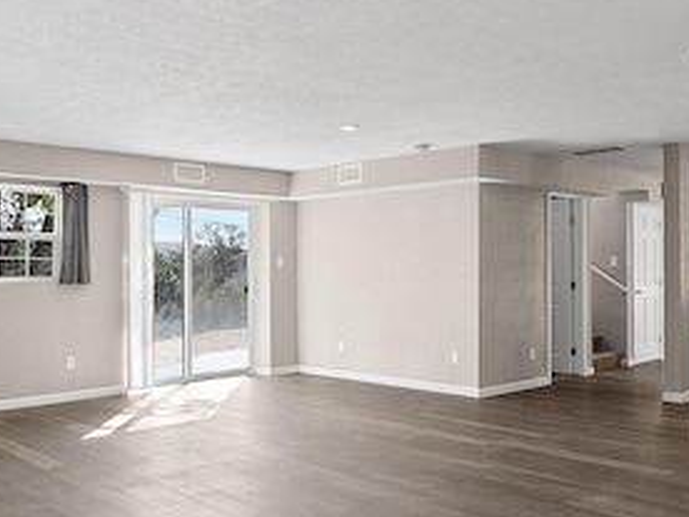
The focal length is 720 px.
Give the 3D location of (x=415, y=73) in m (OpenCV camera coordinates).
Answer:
(0.46, -1.16, 4.55)

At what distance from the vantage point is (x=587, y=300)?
909 centimetres

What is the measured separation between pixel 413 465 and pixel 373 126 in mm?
2917

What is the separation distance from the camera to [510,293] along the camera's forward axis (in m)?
7.72

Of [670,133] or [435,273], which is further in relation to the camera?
[435,273]

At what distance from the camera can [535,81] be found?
4.72 m

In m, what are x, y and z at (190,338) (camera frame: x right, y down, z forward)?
(-1.83, 0.97, 8.63)

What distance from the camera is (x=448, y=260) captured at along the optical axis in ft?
25.2

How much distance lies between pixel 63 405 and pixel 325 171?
3.94 m

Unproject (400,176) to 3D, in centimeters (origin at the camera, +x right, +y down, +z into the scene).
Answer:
(63, -90, 791)

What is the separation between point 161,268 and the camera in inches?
329

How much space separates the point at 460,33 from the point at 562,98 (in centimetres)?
174

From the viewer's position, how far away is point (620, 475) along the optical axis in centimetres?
450

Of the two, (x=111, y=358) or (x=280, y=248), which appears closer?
(x=111, y=358)

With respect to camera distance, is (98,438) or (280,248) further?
(280,248)

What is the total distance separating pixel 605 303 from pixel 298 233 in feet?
15.0

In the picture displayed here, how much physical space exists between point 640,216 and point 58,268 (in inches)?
294

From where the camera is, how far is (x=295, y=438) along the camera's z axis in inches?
221

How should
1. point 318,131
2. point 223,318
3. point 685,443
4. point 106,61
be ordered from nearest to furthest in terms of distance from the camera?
point 106,61, point 685,443, point 318,131, point 223,318

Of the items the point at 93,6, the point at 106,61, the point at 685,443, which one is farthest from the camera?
the point at 685,443

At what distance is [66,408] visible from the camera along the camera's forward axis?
23.0 ft

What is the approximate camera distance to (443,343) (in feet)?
25.3

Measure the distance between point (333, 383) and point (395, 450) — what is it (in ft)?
10.5
